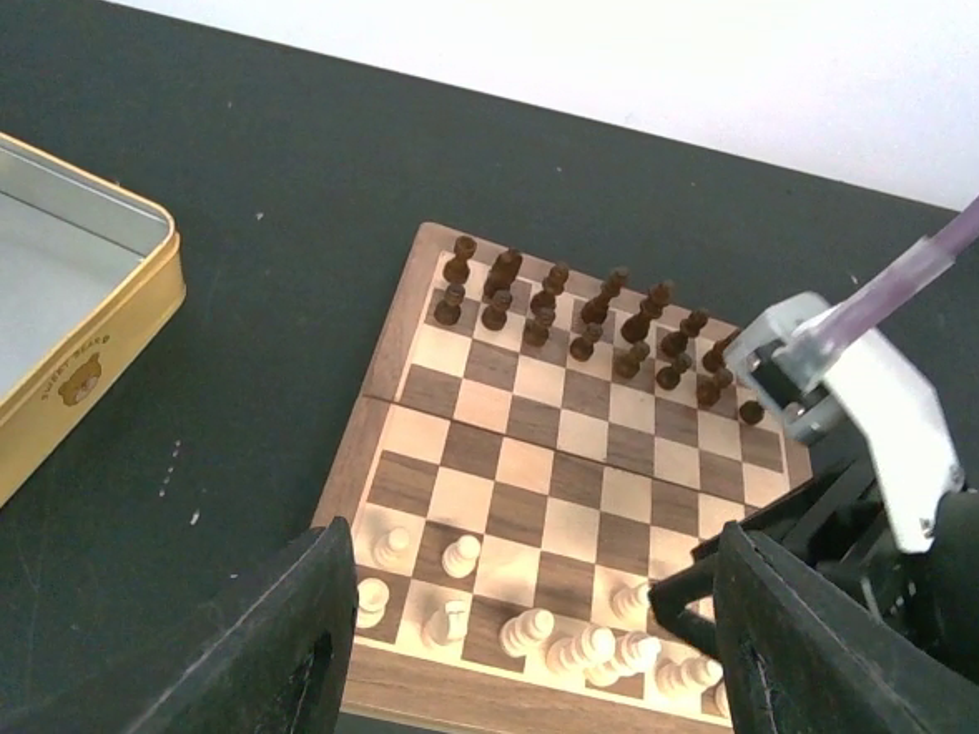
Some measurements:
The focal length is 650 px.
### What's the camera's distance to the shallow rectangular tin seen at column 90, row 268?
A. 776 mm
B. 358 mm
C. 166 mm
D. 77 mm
B. 358 mm

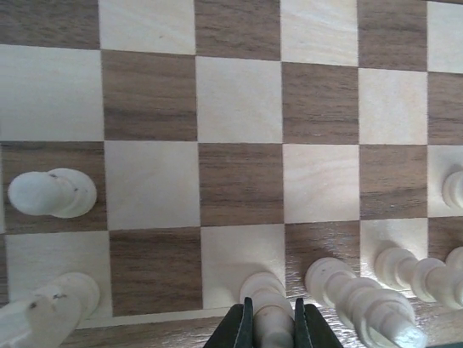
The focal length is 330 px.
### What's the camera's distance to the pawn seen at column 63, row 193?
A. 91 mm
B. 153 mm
A. 91 mm

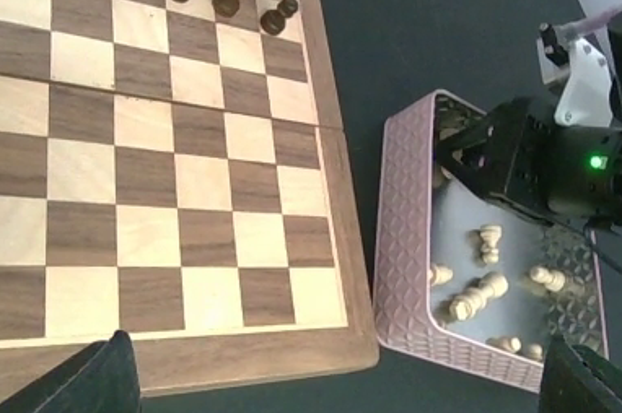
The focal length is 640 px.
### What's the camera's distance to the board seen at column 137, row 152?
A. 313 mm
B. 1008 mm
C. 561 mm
A. 313 mm

